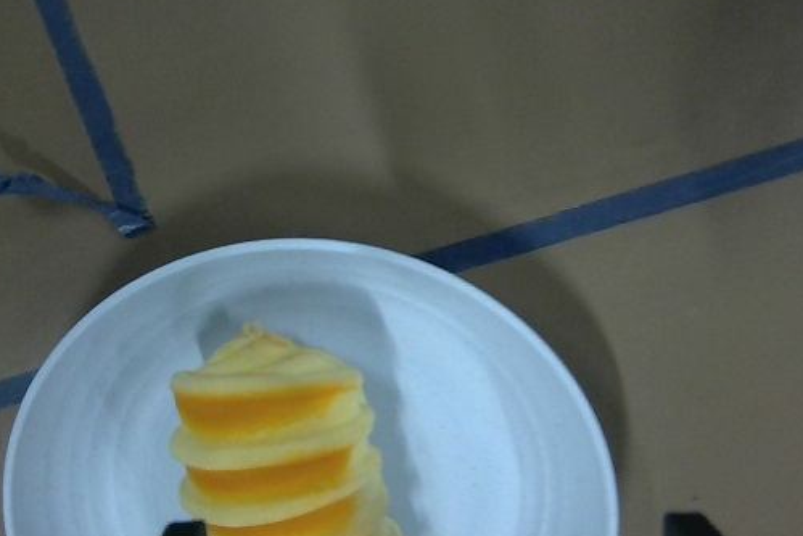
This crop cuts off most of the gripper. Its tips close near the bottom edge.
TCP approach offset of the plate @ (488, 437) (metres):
0.096
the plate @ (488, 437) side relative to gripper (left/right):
right
